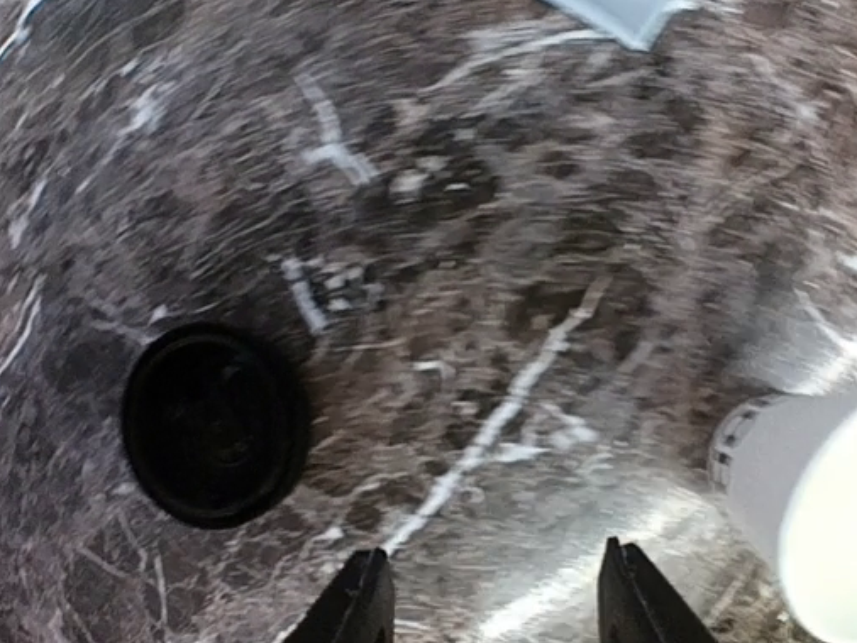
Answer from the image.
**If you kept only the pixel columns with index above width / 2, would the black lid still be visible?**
No

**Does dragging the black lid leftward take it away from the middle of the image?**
Yes

